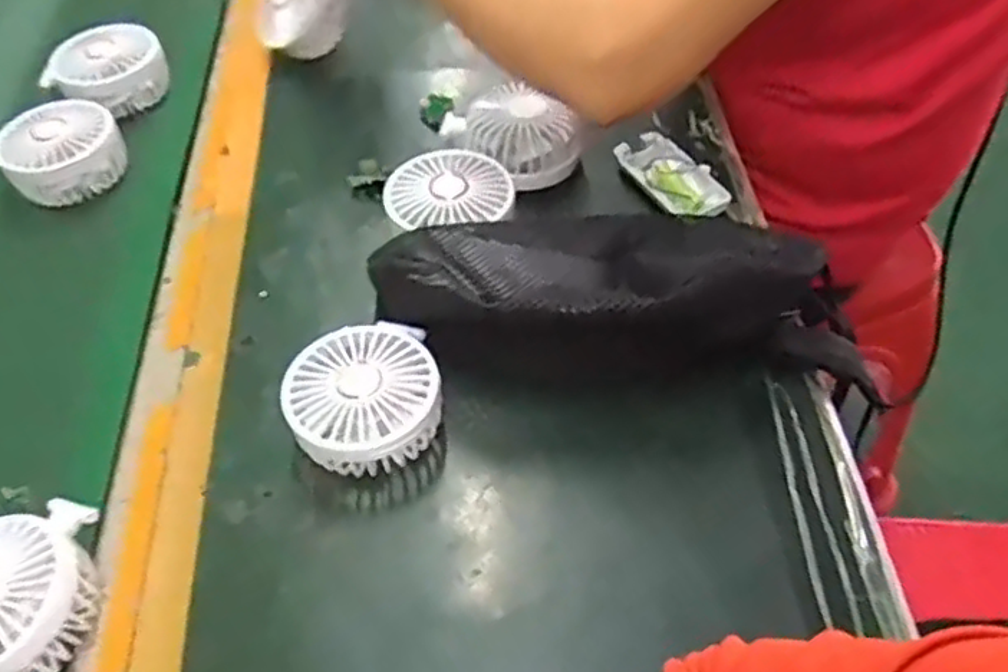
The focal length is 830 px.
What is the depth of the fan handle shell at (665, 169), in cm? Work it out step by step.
Endpoints: (639, 136), (725, 213)
Physical size ≈ 8.6 cm
Apparent size = √((725 − 639)² + (213 − 136)²) = 115 px
Depth = focal length × physical size ÷ apparent size = 830 × 8.6 ÷ 115 = 62.1 cm
